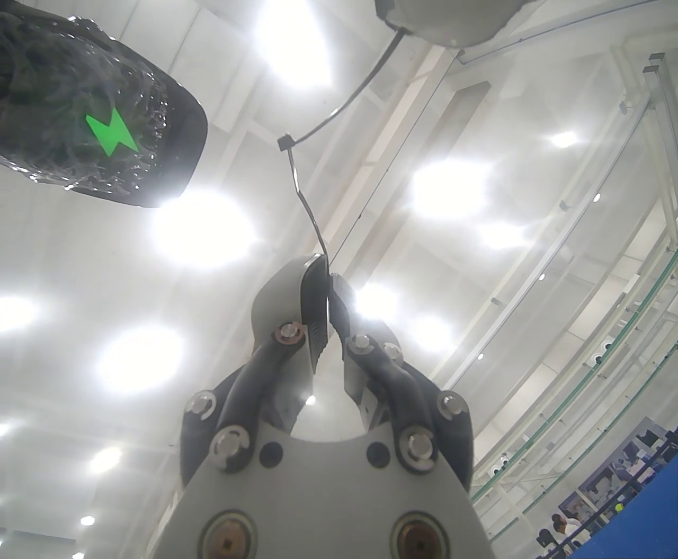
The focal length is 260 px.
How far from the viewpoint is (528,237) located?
3744mm

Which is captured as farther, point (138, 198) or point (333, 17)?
point (333, 17)

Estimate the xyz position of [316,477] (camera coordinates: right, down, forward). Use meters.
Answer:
(-0.003, 0.049, 0.060)

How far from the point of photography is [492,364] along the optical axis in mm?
4109

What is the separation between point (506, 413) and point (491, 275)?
8.629ft

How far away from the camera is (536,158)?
3816 millimetres

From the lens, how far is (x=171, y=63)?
298.4 centimetres

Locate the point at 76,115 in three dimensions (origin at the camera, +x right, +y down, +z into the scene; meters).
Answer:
(-0.203, -0.131, 0.184)

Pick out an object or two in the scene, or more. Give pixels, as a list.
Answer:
- strap (303,202)

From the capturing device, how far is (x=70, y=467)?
348.8cm

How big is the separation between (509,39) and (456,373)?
17.551 ft

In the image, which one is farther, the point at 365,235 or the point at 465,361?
the point at 365,235

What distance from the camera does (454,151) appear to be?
431.2cm

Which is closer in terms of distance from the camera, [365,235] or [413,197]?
[413,197]

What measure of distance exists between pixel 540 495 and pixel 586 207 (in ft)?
16.740

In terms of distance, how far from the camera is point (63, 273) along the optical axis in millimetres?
3004

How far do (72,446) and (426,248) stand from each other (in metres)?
6.482

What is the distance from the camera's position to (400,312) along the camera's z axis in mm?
4316
